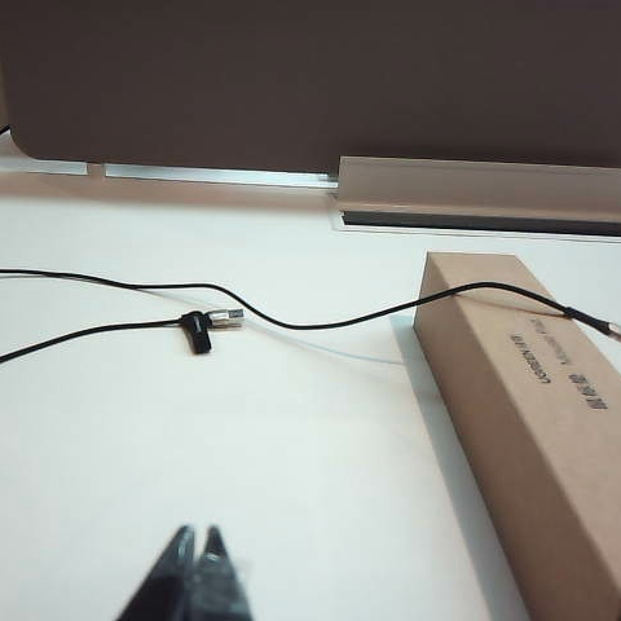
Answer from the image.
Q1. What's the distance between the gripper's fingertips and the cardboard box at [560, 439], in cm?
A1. 21.8

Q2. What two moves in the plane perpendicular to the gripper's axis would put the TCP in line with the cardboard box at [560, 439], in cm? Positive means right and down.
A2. 14.1, 9.5

